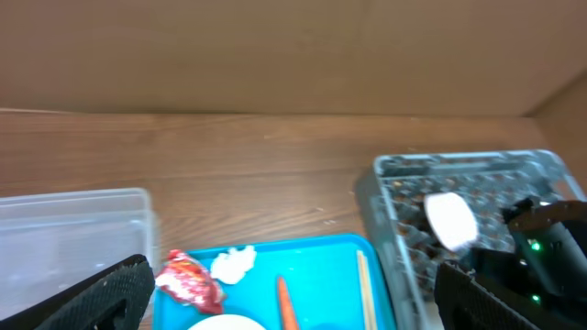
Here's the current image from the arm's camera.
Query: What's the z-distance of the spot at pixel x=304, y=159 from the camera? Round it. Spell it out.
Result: Seventy centimetres.
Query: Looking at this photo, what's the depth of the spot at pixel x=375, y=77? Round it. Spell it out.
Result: Sixty-eight centimetres.
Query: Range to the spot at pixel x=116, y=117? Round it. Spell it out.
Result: Sixty-six centimetres.
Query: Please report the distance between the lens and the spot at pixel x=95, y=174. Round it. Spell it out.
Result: Fifty-nine centimetres.
